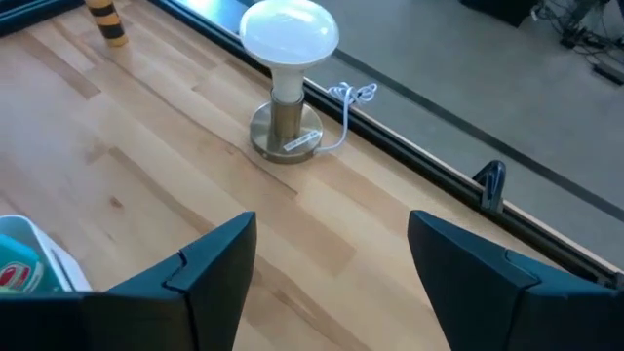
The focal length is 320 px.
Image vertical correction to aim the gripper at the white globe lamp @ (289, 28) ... Up.
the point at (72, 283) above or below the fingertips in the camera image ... Below.
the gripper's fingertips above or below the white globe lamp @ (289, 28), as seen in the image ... Below.
